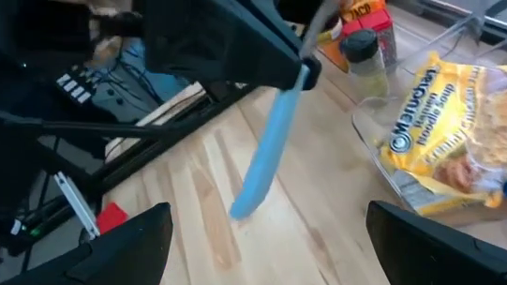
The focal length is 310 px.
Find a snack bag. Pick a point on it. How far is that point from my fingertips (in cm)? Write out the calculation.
Where the fingertips would meet: at (277, 219), depth ~ 10.9 cm
Snack bag: at (471, 107), depth ~ 28.4 cm
Ahead = object depth - fingertip depth = 28.4 - 10.9 = 17.5 cm
Right of the fingertips ~ 20.0 cm
Down from the fingertips ~ -7.5 cm
Total distance = sqrt(ahead**2 + right**2 + down**2) = sqrt(17.5**2 + 20.0**2 + (-7.5)**2) = 27.6 cm
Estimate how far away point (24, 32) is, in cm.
13.0
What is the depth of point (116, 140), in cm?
79.9
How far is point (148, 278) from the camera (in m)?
0.09
